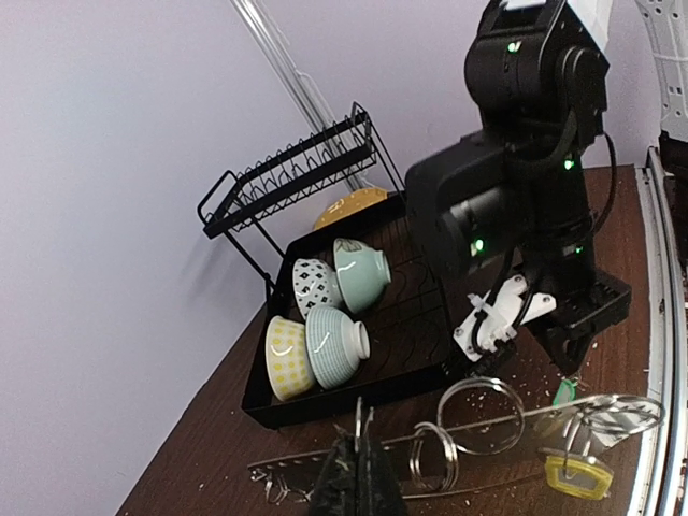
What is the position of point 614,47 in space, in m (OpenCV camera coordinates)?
(0.425, -0.361, 0.410)

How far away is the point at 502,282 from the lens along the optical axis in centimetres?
25.4

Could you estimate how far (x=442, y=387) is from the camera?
0.39m

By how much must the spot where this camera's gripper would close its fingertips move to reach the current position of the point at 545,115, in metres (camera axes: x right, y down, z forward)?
(0.106, -0.138, 0.078)

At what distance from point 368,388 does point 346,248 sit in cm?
20.8

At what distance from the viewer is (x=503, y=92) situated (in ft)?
0.59

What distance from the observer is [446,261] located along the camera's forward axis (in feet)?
0.64

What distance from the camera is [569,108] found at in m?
0.16

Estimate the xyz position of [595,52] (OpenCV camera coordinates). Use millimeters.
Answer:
(134, -121, 146)

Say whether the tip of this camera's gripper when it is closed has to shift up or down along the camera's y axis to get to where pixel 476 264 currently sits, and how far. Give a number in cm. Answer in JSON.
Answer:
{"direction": "up", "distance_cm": 5.4}

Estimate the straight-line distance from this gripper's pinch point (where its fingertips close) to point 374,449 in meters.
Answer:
0.01

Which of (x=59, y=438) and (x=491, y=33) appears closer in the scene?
(x=491, y=33)

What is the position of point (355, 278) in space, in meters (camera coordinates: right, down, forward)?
(0.001, 0.015, 0.504)

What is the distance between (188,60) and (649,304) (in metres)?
0.90

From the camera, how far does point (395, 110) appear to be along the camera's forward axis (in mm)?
756

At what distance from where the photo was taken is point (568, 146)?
17.0 centimetres

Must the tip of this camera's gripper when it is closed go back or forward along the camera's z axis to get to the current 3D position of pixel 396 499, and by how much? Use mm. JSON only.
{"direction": "back", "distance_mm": 31}

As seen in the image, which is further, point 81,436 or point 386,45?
point 386,45

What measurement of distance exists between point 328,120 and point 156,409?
76.8 centimetres

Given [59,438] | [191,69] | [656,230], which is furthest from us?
[191,69]

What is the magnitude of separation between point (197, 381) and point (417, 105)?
0.73m

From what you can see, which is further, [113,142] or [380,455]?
[113,142]

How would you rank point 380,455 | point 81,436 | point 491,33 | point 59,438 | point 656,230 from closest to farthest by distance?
1. point 380,455
2. point 491,33
3. point 656,230
4. point 59,438
5. point 81,436

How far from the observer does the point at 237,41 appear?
27.70 inches

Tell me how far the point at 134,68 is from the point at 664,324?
92.8cm

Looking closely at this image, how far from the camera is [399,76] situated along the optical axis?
27.05 inches

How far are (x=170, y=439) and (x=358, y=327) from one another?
45.1cm
